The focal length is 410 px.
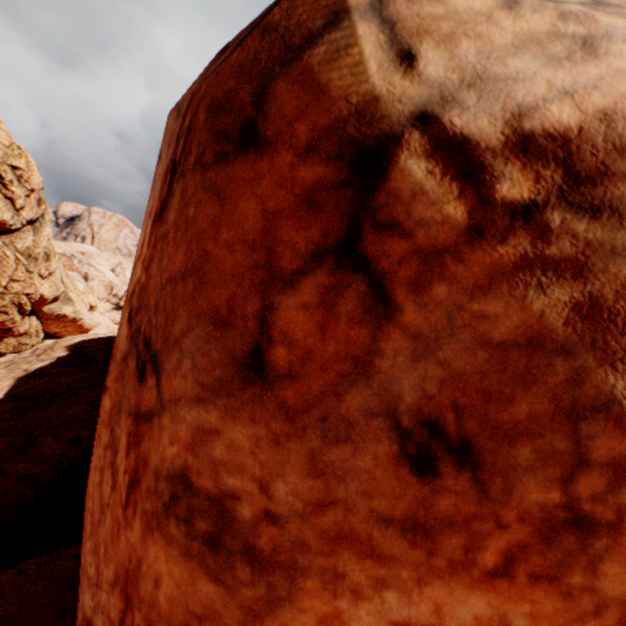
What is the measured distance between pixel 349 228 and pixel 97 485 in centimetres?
393

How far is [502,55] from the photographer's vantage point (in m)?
2.32

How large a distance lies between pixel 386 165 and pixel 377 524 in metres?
1.88

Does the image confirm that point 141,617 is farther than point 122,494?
No

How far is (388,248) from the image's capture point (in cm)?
208

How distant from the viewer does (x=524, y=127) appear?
215 cm

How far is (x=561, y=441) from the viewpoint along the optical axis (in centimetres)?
199

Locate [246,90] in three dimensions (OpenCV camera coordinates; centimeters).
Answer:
(-37, -125, 248)

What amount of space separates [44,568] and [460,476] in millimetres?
9159

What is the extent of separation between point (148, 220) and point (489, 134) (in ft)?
9.28

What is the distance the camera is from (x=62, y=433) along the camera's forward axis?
11300 mm

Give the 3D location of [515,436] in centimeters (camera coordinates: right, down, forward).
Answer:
(102, 62, 203)

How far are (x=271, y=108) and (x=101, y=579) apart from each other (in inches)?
178

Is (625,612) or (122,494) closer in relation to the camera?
(625,612)

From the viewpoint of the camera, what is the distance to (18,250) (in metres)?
47.7

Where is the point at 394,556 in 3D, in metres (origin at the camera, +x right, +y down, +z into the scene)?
(0.46, 1.36, 2.20)

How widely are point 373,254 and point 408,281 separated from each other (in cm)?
22

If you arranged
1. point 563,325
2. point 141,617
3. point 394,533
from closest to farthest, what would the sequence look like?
point 563,325, point 394,533, point 141,617

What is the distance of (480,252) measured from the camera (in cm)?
200

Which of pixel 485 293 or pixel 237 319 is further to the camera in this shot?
pixel 237 319

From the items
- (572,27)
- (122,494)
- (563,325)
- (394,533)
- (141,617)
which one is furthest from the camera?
(122,494)

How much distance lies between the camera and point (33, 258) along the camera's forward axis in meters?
48.6

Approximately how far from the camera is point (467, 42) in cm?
233
